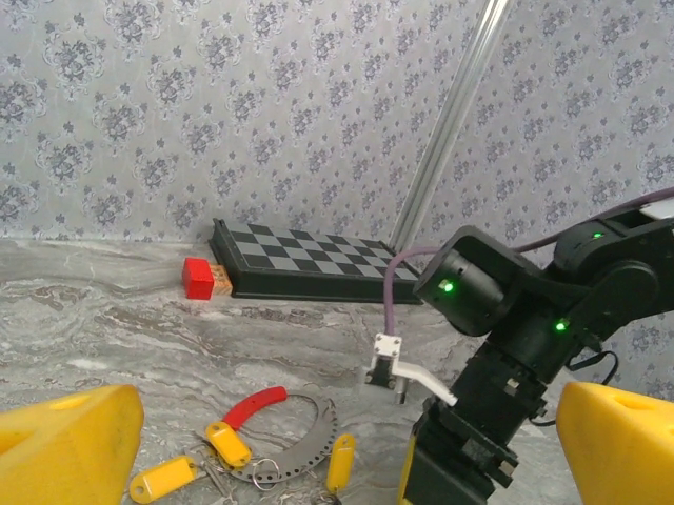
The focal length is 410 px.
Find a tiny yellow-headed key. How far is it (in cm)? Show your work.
Position in the image: (221, 433)
Opposite edges: (218, 452), (238, 436)
Apparent size = √((238 − 218)² + (452 − 436)²) = 26 px
Physical size ≈ 2.0 cm
Depth = focal length × physical size ÷ apparent size = 410 × 2.0 ÷ 26 = 31.5 cm
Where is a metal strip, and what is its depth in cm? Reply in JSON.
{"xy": [486, 37], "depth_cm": 87.6}
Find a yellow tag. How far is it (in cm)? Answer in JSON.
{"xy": [344, 444], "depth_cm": 34.1}
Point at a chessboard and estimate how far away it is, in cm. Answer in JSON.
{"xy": [275, 263], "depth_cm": 61.1}
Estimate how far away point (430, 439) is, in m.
0.301
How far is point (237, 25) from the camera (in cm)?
60.0
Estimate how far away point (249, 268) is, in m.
0.568
